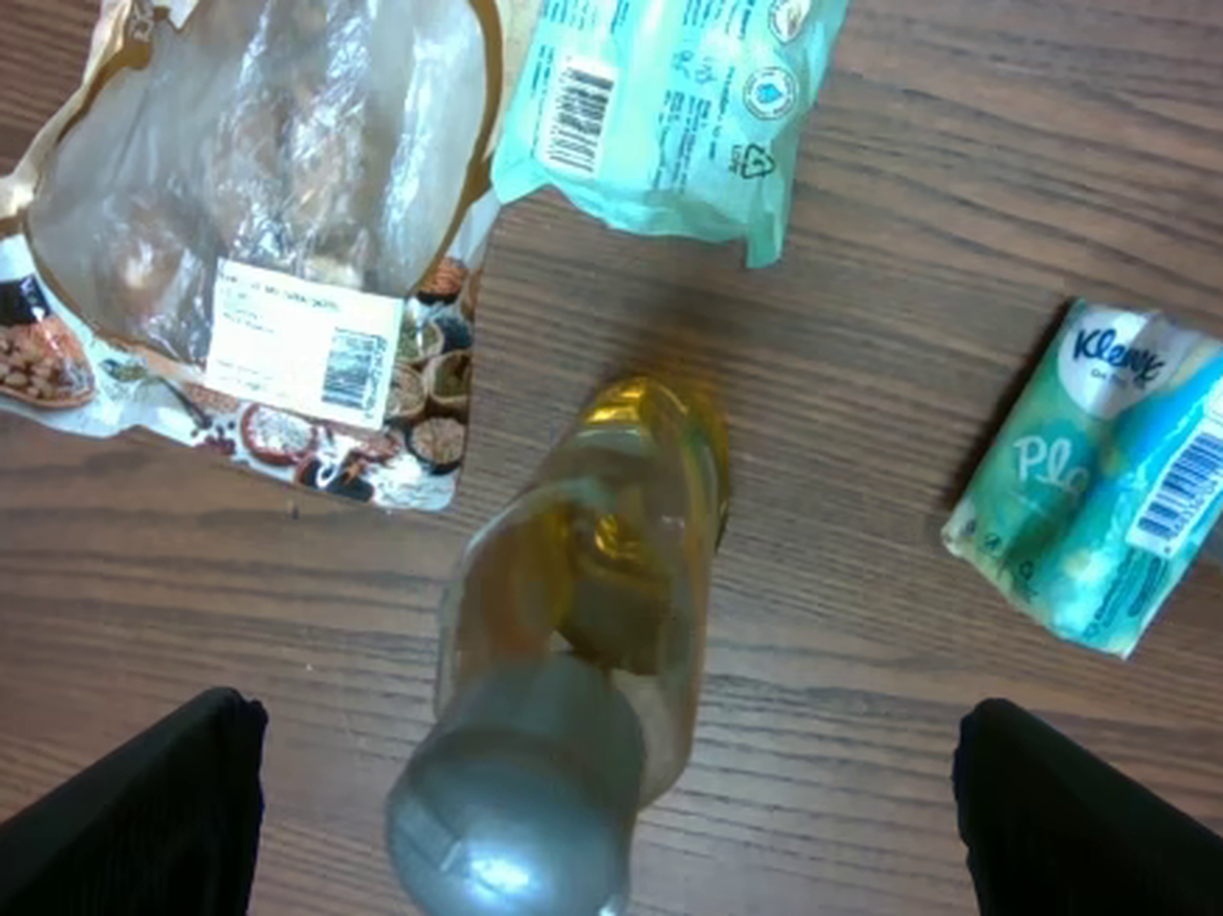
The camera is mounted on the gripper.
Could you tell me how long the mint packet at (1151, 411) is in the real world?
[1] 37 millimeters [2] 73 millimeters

2

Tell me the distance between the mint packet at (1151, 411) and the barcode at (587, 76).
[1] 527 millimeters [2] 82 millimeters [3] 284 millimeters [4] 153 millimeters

4

